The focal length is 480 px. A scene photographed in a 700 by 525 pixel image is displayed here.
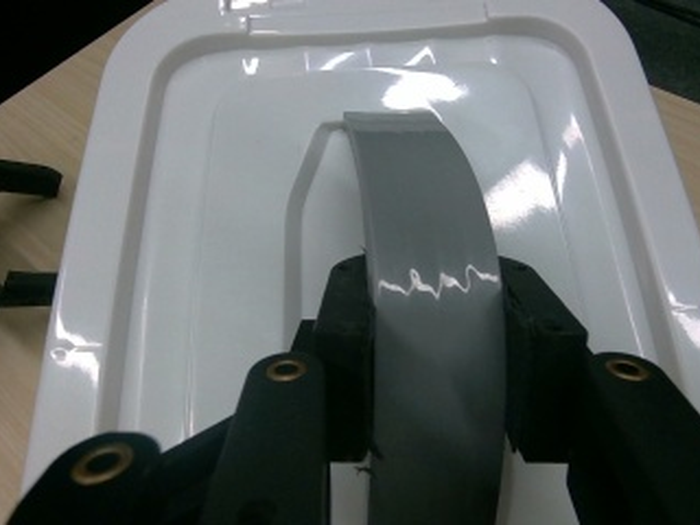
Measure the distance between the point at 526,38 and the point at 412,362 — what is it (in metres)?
0.149

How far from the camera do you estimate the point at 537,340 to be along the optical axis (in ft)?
0.221

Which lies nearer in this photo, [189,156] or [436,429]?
[436,429]

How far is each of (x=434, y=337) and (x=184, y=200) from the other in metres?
0.116

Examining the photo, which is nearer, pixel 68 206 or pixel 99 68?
pixel 68 206

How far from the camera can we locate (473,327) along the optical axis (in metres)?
0.076

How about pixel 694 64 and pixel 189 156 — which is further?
pixel 694 64

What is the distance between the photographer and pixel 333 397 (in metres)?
0.073

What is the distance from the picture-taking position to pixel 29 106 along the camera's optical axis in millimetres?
424

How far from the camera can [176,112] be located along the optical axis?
0.176 m

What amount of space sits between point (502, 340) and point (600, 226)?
80 mm

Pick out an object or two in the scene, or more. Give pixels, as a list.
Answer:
- lid [176,272]
- grey curved handle [427,252]

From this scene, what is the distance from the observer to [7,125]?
414 millimetres

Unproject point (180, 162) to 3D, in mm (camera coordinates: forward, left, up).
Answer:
(169, 58, 34)

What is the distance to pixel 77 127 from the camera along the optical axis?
403mm

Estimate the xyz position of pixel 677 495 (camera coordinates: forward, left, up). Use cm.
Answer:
(4.5, -3.3, -2.3)

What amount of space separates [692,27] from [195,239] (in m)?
1.650

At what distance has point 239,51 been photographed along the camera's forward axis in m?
0.182
